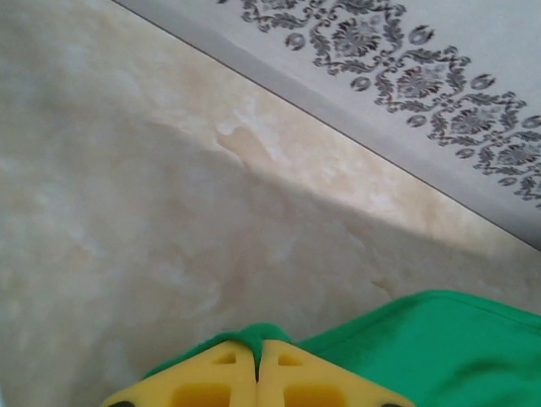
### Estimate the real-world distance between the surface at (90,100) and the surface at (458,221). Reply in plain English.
roughly 333 millimeters

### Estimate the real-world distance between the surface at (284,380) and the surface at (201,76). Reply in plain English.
roughly 247 millimeters

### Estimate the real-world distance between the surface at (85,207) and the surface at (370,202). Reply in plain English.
roughly 217 millimeters

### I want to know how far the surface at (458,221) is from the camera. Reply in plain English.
Maybe 384 millimeters.

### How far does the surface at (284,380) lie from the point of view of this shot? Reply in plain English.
Roughly 72 millimeters.

